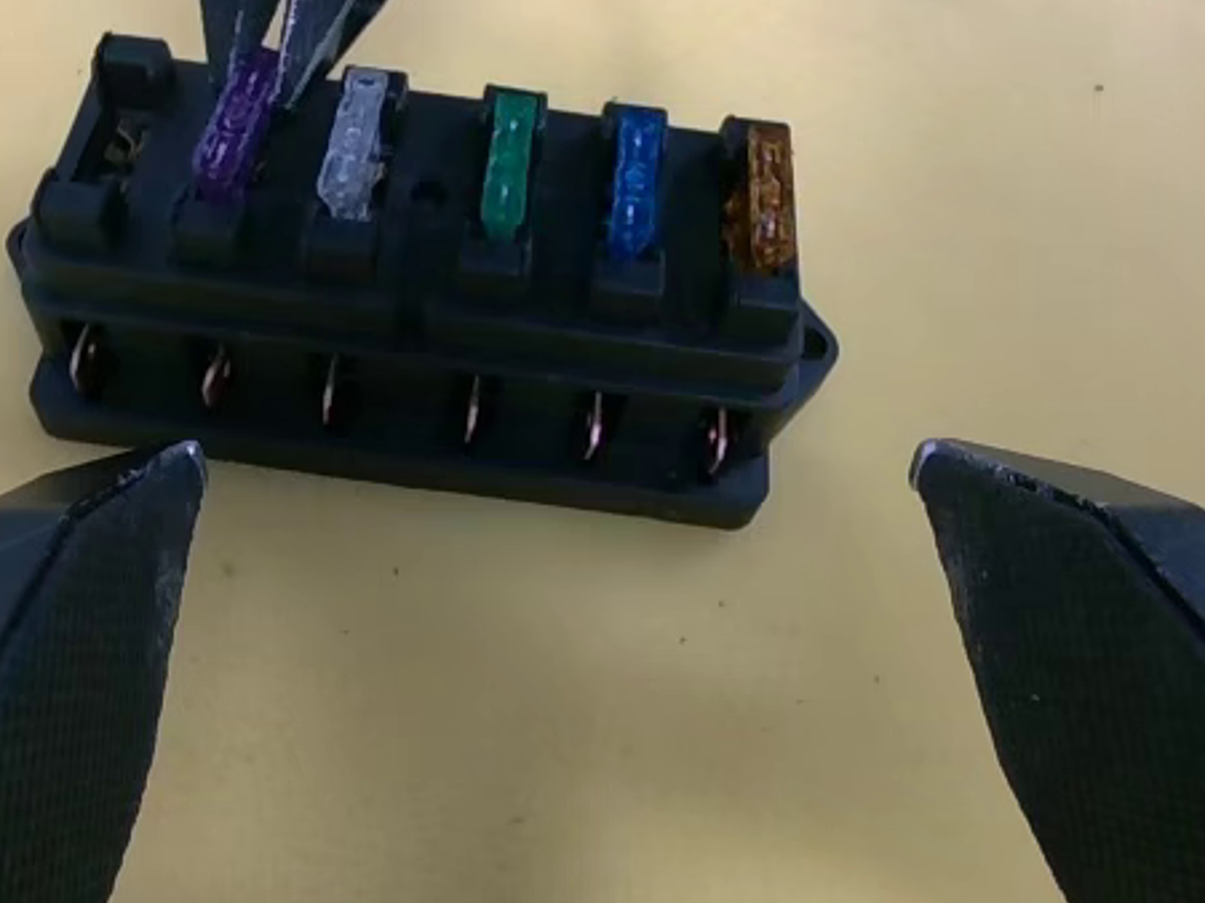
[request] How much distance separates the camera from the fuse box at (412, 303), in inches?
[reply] Maybe 4.8 in.
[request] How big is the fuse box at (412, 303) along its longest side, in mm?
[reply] Probably 106 mm.
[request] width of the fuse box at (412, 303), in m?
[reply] 0.051 m or so.
